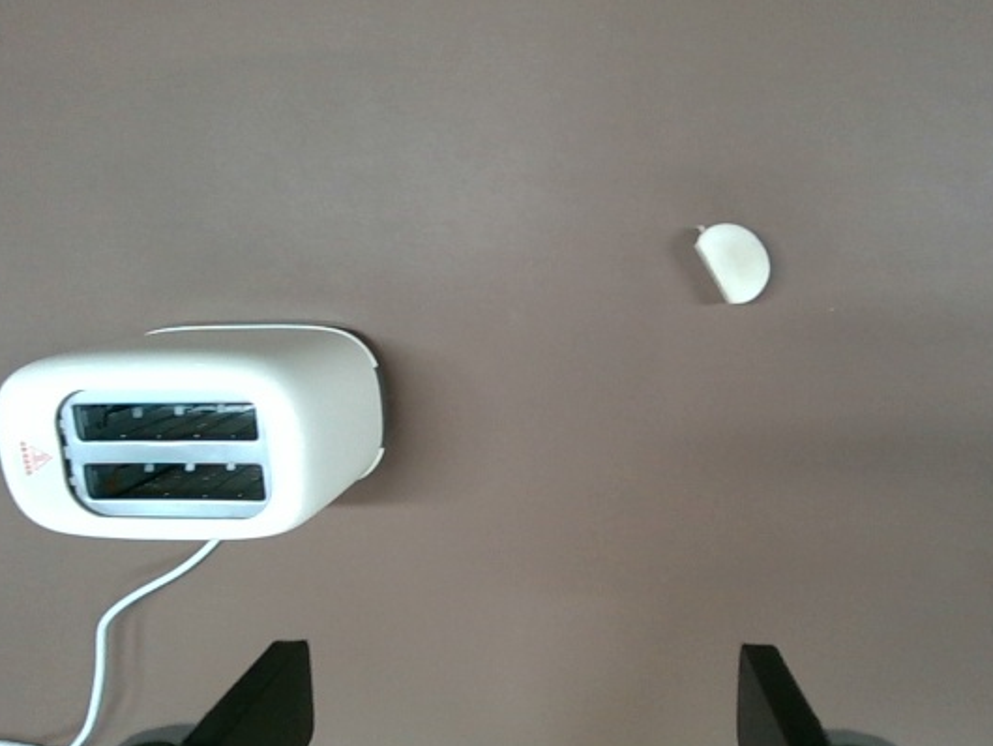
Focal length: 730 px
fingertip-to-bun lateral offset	13.2 cm right
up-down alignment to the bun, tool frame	13.9 cm up
